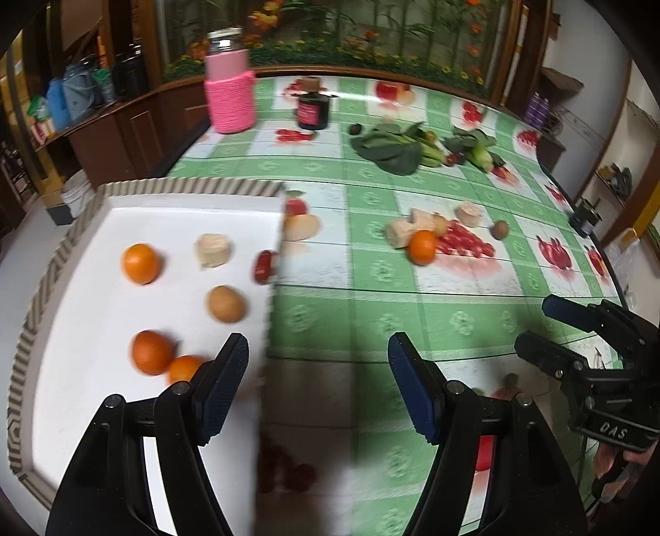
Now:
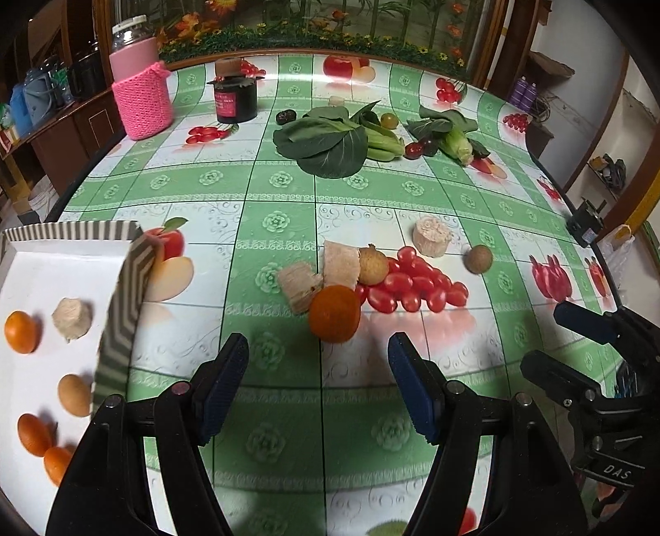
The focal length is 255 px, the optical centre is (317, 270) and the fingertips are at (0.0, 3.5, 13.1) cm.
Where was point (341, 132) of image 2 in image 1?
[403, 144]
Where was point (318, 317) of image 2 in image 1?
[419, 247]
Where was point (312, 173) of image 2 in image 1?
[386, 171]
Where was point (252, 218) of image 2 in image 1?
[354, 195]
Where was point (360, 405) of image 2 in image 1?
[441, 304]
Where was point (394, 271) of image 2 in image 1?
[449, 232]
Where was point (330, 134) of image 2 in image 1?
[395, 145]
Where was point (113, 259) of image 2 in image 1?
[249, 212]
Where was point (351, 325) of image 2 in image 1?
[433, 256]
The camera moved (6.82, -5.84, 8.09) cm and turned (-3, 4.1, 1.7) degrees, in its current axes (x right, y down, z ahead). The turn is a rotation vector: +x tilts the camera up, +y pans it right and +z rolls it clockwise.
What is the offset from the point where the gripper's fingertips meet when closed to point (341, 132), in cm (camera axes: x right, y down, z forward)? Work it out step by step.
In image 1: (403, 144)
Lens distortion: too large to triangulate
Depth by eye: about 21.8 cm
Right of the camera: about 2.3 cm
Down from the camera: about -13.2 cm
Offset = (right, down, depth) - fingertips = (2.3, -13.2, 21.8) - (0.0, 3.5, 13.1) = (2.3, -16.7, 8.7) cm
Would the fingertips close on that exact spot? no
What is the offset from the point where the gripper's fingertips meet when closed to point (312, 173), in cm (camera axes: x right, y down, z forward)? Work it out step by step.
In image 1: (386, 171)
Lens distortion: too large to triangulate
Depth by eye: about 22.3 cm
Right of the camera: about -0.5 cm
Down from the camera: about -8.9 cm
Offset = (right, down, depth) - fingertips = (-0.5, -8.9, 22.3) - (0.0, 3.5, 13.1) = (-0.5, -12.4, 9.2) cm
Would the fingertips close on that exact spot? no
